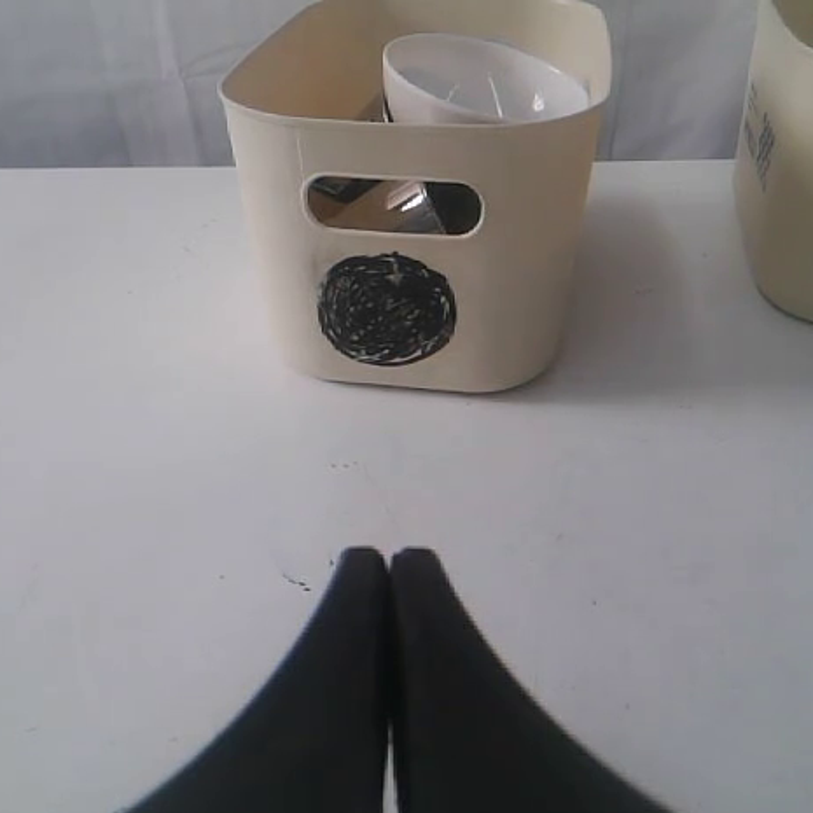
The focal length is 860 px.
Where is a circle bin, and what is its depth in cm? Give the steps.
Position in the image: (462, 310)
Opposite edges: (243, 195), (584, 195)
Size in pixels = 584 - 243 = 341 px
Actual size ≈ 15.4 cm
Depth = focal length * actual size / size in pixels = 860 * 15.4 / 341 = 38.8 cm
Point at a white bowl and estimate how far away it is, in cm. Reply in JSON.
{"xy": [446, 79], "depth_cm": 48.1}
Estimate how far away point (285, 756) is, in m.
0.07
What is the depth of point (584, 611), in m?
0.32
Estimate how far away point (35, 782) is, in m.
0.27
